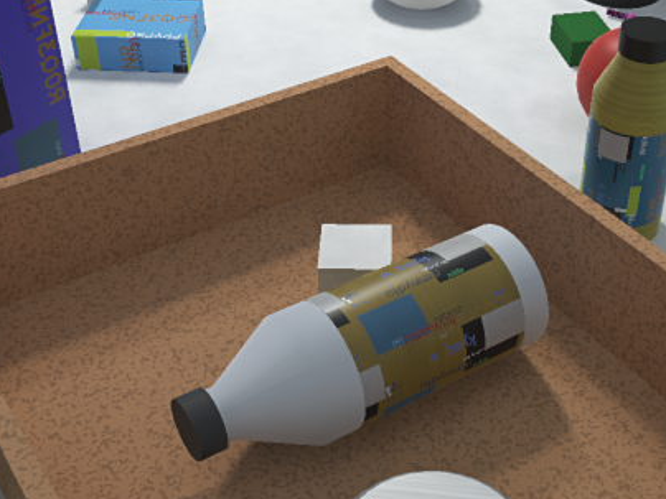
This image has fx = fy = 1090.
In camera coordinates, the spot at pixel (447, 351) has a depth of 0.503 m.
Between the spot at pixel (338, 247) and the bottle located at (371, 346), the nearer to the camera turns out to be the bottle located at (371, 346).
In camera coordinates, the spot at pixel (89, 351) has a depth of 0.572 m.
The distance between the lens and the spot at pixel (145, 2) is 0.837 m.
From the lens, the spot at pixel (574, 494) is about 0.488 m away.
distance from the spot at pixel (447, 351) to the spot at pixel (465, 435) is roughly 0.045 m
